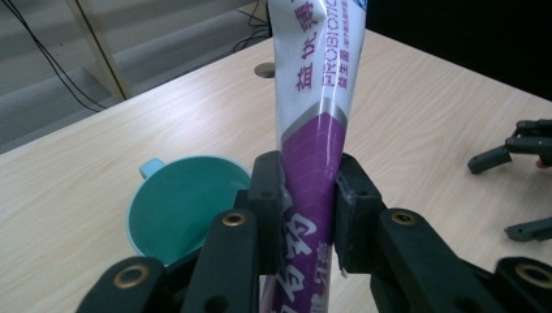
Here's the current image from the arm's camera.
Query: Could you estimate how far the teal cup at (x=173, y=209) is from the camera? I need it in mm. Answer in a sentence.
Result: The teal cup at (x=173, y=209) sits about 215 mm away.
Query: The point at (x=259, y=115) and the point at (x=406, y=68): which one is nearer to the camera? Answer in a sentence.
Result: That would be the point at (x=259, y=115).
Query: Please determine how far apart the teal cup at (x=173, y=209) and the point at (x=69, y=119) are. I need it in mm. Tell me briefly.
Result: Somewhere around 1492 mm.
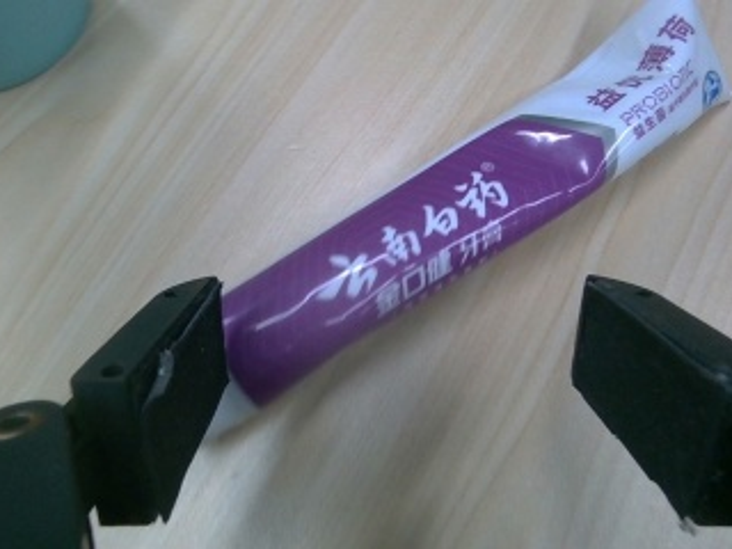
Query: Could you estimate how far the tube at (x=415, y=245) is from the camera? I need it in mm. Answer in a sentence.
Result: The tube at (x=415, y=245) sits about 121 mm away.
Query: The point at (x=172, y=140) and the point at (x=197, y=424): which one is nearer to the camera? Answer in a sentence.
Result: That would be the point at (x=197, y=424).
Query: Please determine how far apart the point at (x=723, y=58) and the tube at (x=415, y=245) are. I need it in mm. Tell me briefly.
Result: Somewhere around 140 mm.
